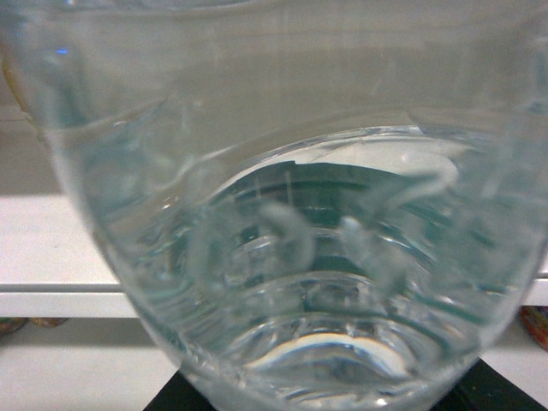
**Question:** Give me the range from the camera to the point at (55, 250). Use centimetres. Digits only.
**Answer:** 33.8

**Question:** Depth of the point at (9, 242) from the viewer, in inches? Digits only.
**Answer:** 13.8

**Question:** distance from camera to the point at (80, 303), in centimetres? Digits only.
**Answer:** 30.6

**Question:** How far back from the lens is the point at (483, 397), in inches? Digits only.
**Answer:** 2.4

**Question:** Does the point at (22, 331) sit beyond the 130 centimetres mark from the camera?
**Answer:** No

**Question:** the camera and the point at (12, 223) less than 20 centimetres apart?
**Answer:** No

